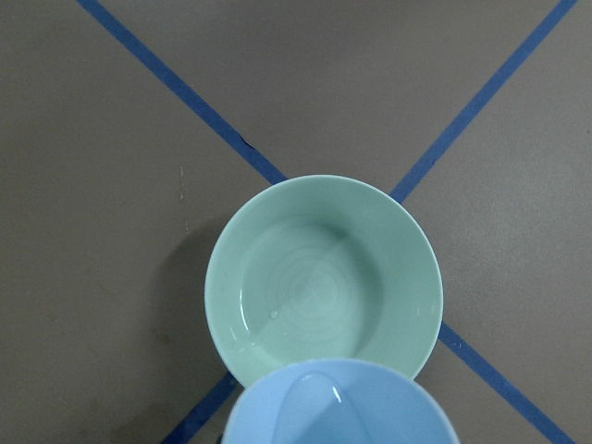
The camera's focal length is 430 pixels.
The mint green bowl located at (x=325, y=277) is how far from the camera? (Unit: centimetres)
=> It's about 25.4 cm away.
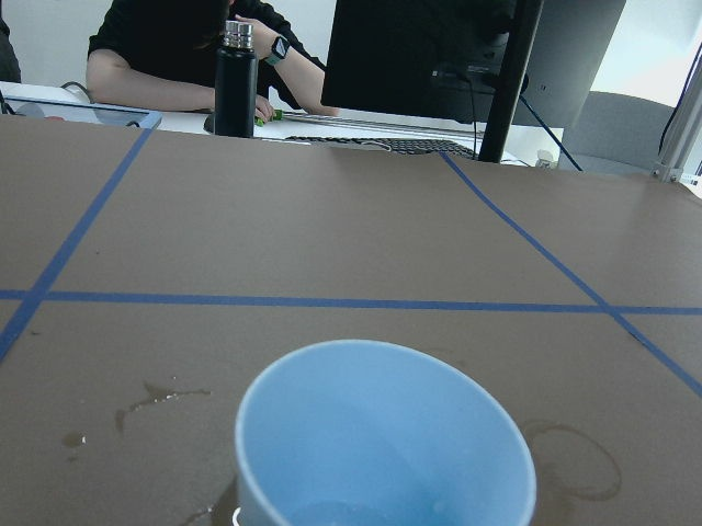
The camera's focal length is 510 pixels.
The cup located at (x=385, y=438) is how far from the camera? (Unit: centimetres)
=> It's about 18.2 cm away.
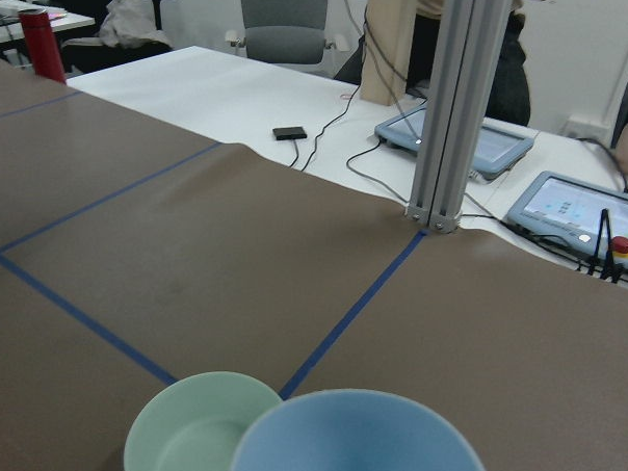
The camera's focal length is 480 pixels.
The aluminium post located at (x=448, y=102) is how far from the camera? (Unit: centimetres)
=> It's about 54.7 cm away.
